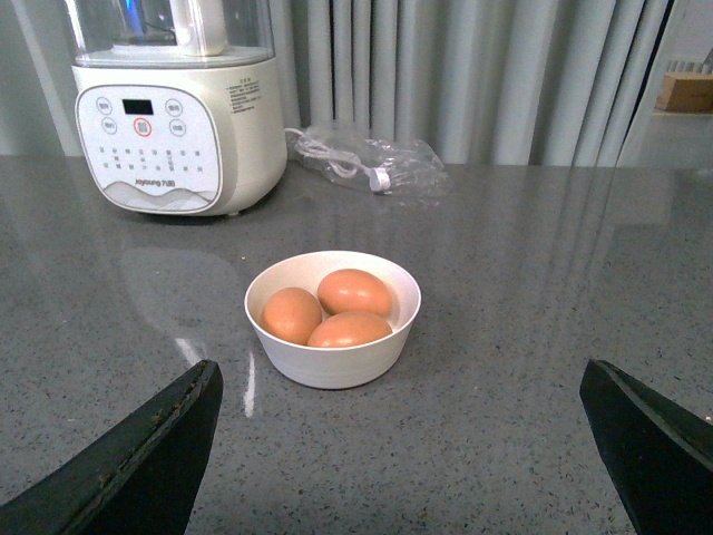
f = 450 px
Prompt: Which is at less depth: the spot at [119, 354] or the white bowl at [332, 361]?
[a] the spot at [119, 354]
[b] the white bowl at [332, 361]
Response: b

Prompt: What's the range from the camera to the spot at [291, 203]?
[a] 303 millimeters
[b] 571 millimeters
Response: b

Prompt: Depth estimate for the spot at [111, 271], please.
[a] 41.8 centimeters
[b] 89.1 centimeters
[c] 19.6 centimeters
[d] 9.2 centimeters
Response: a

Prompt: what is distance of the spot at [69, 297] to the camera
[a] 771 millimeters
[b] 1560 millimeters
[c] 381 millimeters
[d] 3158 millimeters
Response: c

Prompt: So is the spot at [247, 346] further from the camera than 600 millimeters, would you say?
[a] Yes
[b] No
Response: b

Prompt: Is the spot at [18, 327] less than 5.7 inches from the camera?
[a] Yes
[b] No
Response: b

